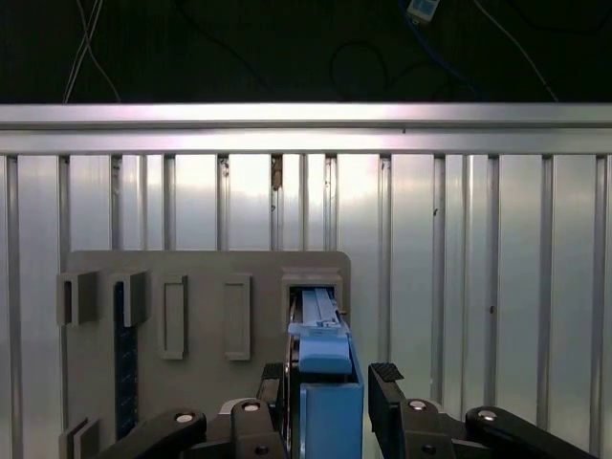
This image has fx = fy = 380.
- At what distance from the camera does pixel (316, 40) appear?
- 108.4 cm
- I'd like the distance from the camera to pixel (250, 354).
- 26.4 cm
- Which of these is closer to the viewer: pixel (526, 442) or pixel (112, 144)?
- Pixel (526, 442)
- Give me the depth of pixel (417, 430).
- 9.6 cm
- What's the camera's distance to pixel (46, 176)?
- 28.1 cm
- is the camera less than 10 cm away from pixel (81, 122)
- No
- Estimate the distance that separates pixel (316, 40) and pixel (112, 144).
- 95.7 cm
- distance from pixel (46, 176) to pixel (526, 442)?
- 32.6 cm
